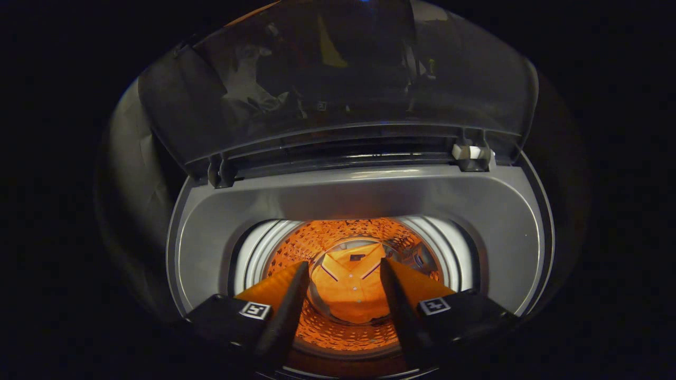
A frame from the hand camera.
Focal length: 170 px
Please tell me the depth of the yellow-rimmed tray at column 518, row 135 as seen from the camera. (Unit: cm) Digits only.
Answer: not in frame
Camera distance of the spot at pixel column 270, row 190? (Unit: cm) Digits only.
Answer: 13.4
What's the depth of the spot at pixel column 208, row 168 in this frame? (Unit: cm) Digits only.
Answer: 13.5
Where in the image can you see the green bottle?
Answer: not found
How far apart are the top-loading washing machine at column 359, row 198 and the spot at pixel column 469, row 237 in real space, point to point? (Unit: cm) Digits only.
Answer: 13.2
